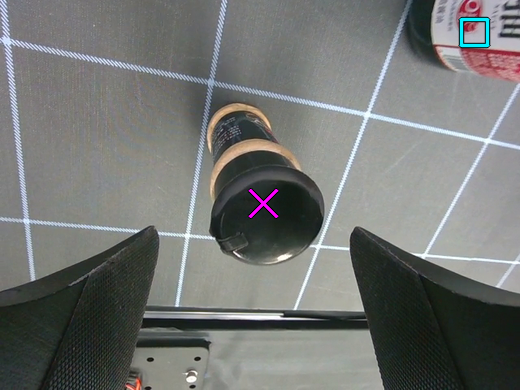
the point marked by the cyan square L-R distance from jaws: 10.0 cm to the right
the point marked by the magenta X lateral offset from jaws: 0.4 cm to the right
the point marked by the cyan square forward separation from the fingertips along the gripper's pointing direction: 6.4 cm
